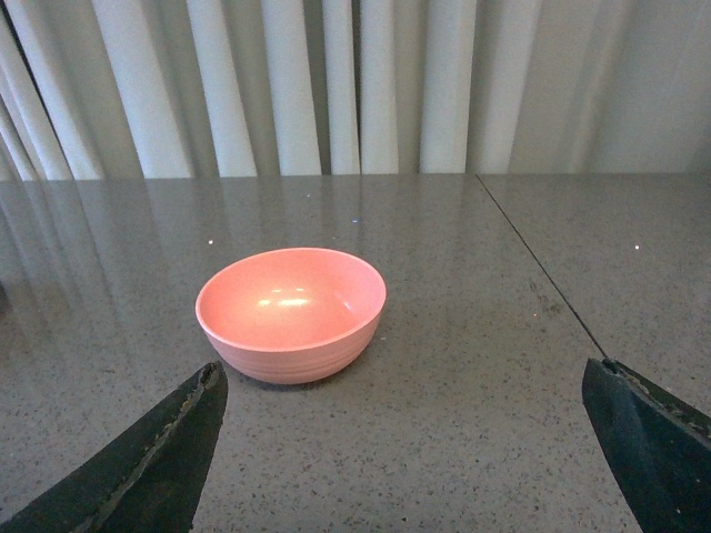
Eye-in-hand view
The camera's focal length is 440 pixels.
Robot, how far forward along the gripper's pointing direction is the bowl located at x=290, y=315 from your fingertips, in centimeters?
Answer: About 24 centimeters
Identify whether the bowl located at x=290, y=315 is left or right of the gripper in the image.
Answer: Left
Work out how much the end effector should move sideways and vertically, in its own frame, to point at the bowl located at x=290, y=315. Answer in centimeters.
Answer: Left: 7 centimeters, down: 16 centimeters
